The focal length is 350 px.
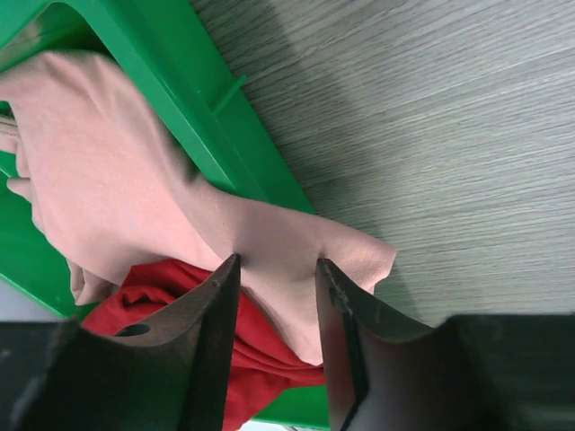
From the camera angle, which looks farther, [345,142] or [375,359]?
[345,142]

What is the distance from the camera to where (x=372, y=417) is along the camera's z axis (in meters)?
0.07

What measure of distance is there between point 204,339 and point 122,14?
92mm

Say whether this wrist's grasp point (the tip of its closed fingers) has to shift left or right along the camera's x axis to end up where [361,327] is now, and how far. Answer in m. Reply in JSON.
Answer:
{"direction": "right", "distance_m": 0.018}

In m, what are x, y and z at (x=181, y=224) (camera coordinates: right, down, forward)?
(-0.067, 0.004, 0.220)

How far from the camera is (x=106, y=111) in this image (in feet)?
0.53

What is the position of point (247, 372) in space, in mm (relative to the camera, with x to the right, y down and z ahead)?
(-36, 138, 314)

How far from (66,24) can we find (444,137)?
161 mm

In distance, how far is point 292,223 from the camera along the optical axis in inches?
5.55

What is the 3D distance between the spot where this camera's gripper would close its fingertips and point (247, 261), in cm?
1.5

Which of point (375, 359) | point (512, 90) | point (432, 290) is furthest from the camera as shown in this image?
point (432, 290)

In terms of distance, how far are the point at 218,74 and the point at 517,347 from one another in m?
0.15

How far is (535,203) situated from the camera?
17.6cm

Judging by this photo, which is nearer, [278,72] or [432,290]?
[278,72]

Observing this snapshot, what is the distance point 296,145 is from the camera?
0.615 feet

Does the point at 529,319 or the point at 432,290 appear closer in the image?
the point at 529,319

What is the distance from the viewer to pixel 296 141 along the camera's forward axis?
0.610ft

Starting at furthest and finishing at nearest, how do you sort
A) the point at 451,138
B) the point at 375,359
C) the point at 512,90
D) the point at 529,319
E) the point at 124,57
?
the point at 451,138 > the point at 512,90 > the point at 124,57 > the point at 375,359 > the point at 529,319

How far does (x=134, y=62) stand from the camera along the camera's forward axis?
0.345 ft

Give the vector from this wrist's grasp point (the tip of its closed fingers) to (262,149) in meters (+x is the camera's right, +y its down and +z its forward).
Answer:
(-0.009, -0.051, 0.021)

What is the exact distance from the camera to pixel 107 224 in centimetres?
23.4

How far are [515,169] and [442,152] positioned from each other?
3.5 cm

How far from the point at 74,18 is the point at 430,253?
0.21m

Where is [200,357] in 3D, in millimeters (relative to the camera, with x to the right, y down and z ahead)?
(-18, 29, 73)

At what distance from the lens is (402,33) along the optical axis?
138 mm

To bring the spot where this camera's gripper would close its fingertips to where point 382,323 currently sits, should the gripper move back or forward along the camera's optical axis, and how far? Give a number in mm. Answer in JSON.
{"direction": "back", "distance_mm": 74}

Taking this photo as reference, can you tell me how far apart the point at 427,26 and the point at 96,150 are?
0.17 meters
